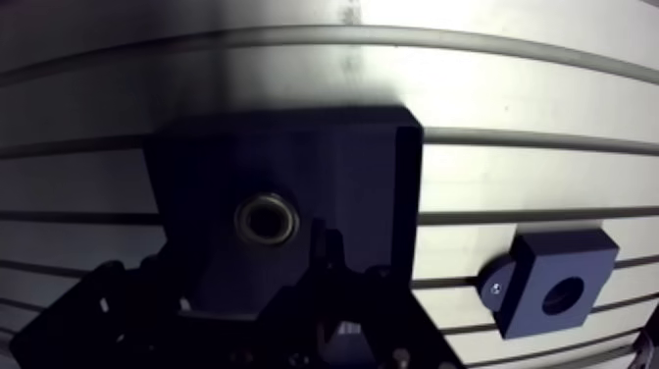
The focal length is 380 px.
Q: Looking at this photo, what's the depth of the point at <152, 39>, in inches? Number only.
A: 6.4
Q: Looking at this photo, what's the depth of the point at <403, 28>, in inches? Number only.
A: 6.5
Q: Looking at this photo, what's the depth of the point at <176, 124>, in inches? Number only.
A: 6.9
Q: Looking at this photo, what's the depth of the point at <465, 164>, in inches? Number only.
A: 7.6
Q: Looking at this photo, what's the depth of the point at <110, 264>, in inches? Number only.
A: 5.0
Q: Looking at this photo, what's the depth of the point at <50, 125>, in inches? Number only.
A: 7.1
